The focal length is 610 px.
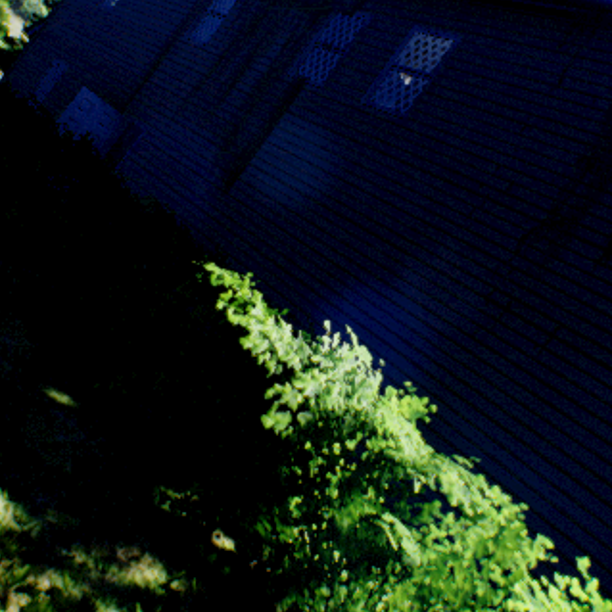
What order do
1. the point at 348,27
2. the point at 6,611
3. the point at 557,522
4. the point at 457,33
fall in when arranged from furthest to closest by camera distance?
the point at 348,27 > the point at 457,33 > the point at 557,522 > the point at 6,611

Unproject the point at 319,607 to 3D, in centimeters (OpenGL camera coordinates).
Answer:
(7, -145, -320)

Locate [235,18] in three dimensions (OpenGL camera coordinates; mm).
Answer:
(-1528, 6274, -12707)

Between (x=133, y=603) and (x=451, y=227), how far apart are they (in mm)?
6206

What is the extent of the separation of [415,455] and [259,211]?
734 cm

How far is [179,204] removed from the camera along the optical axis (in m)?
11.4

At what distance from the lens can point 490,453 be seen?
22.7 feet

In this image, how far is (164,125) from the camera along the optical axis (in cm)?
1267

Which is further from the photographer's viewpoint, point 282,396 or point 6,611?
point 282,396

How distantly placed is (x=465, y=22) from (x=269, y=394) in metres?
8.07

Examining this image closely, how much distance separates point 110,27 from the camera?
51.5 feet

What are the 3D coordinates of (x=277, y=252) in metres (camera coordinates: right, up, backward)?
(-0.44, 0.90, -9.67)

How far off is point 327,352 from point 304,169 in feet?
21.9

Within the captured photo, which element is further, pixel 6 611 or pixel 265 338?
pixel 265 338

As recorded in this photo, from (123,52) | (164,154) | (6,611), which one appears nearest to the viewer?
(6,611)

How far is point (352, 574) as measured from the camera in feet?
10.7

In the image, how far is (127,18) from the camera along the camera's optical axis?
15.4 meters

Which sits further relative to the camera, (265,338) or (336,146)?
(336,146)

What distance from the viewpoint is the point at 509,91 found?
8324 millimetres

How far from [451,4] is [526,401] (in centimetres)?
650

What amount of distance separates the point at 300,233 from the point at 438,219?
7.53 feet

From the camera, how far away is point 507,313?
24.0ft

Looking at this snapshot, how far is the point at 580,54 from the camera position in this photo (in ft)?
25.9
